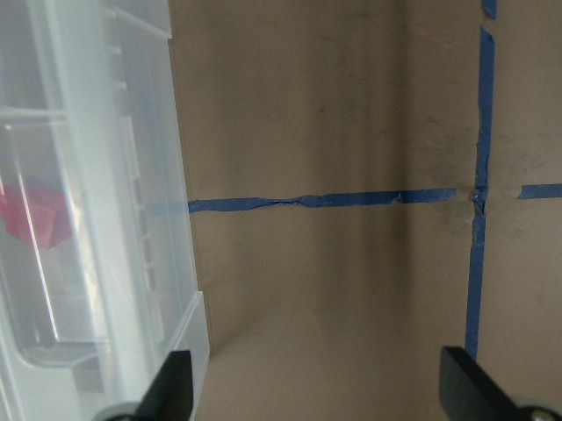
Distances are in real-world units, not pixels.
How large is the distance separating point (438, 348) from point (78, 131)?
306 mm

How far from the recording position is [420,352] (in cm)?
33.5

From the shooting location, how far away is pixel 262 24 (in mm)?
282

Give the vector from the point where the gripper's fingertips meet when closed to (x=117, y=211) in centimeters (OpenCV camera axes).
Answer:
(-10.2, -5.8, 5.8)

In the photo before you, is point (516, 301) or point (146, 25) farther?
point (516, 301)

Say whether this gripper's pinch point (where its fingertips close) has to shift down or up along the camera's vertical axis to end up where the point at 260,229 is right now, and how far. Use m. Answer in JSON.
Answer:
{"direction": "up", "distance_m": 0.043}

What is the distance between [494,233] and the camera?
1.007ft

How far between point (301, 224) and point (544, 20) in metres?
0.217

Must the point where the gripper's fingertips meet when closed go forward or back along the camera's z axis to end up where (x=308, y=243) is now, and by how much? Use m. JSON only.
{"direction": "forward", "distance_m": 0.158}

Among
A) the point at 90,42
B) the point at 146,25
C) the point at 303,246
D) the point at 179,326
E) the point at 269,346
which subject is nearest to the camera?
the point at 90,42

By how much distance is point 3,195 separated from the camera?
27.5 centimetres

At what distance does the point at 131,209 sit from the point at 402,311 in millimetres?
222

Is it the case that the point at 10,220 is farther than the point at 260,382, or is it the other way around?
the point at 260,382

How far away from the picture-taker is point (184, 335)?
29.0 centimetres

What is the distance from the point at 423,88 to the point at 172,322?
0.239 metres

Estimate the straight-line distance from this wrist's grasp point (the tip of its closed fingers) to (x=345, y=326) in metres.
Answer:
0.182

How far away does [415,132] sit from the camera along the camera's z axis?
293 mm

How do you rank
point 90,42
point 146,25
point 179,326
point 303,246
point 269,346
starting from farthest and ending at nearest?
point 269,346 → point 303,246 → point 179,326 → point 146,25 → point 90,42

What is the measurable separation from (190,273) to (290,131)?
0.440 ft

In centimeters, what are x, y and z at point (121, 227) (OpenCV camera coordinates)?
(-8.9, 1.1, 22.0)

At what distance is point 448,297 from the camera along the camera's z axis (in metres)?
0.322

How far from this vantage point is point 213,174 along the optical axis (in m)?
0.310

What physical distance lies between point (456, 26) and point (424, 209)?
12.8cm

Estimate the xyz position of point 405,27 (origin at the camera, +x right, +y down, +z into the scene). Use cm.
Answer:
(8.1, -12.3, 27.6)

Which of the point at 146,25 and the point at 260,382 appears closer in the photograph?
the point at 146,25

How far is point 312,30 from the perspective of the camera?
281 millimetres

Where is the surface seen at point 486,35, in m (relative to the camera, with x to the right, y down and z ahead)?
(0.136, -0.117, 0.274)
